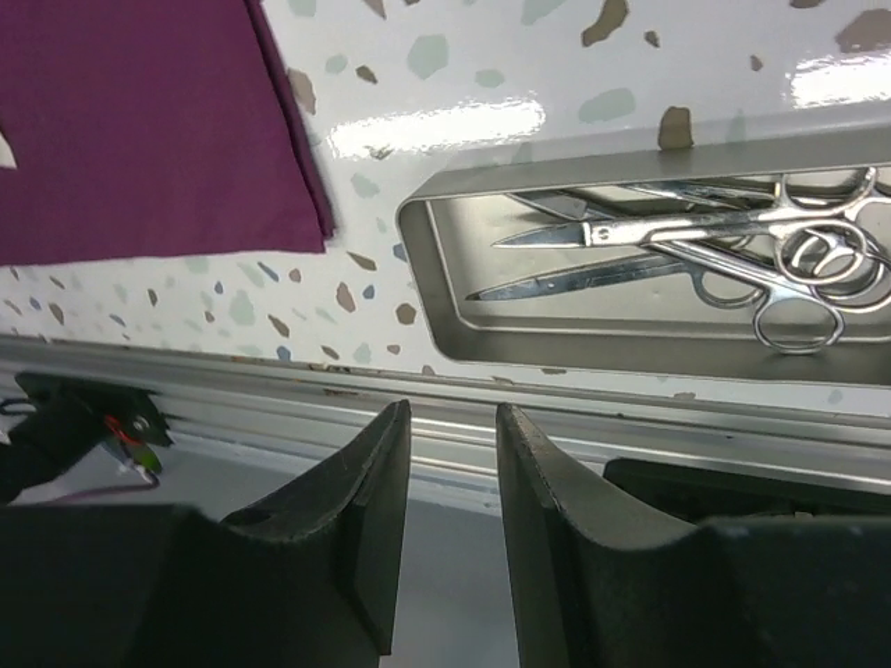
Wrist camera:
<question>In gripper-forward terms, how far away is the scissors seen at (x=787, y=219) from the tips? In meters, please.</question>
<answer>0.084 m from the fingertips.</answer>
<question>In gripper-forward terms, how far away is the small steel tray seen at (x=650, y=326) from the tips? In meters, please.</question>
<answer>0.088 m from the fingertips.</answer>
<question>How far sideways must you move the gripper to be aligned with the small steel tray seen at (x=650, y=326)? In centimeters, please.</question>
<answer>9.2 cm right, more or less.</answer>
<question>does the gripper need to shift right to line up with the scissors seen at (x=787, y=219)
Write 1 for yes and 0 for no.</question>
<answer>1</answer>
